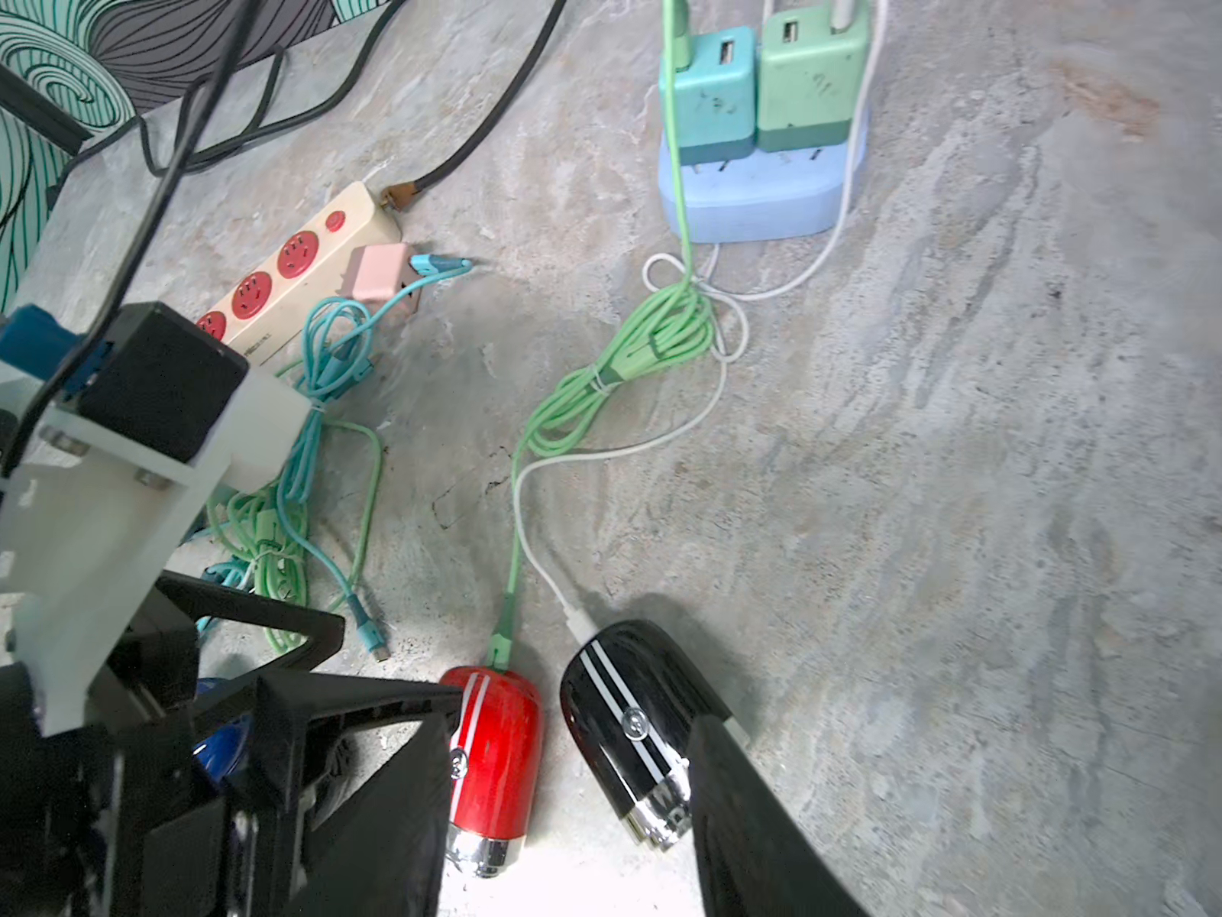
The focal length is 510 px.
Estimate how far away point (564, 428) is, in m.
0.285
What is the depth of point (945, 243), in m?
0.247
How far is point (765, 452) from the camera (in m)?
0.245
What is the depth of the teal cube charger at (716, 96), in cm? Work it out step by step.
Real span ≈ 3.5 cm
Edge pixels: (675, 95), (755, 97)
Span in the image = √((755 - 675)² + (97 - 95)²) = 80 px
Distance from the camera = focal length · real span / span in the image = 510 · 3.5 / 80 = 22.3 cm
